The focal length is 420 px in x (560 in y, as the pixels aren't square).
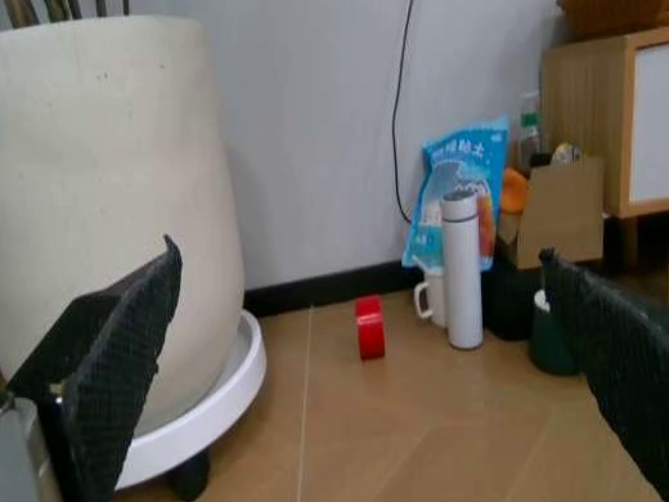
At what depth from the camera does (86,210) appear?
486 millimetres

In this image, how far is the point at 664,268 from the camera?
3.052 feet

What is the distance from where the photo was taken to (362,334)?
2.669 ft

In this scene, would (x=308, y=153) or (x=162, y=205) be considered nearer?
(x=162, y=205)

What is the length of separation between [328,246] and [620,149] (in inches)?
24.27

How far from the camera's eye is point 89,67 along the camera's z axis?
18.42 inches

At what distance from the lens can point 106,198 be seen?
493 millimetres

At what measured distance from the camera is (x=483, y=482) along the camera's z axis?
0.56 metres

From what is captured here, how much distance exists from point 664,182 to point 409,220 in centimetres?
49.0

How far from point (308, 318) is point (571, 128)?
2.143 ft

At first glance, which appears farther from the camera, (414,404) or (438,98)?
(438,98)

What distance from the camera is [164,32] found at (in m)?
0.53

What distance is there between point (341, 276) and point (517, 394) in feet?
1.61

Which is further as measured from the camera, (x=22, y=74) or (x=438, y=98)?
(x=438, y=98)

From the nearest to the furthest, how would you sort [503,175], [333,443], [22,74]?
[22,74] → [333,443] → [503,175]

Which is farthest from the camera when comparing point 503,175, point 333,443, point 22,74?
point 503,175

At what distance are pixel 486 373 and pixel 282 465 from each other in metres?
0.38

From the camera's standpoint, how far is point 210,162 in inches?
23.92

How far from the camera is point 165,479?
0.66 meters

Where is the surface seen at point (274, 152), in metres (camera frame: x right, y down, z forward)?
(-0.145, -0.180, 1.014)

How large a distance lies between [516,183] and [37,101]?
32.11 inches

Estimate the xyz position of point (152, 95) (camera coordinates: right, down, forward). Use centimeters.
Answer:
(-22.9, -14.6, 51.5)

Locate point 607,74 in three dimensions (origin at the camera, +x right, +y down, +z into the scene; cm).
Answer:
(46.8, -22.7, 72.8)
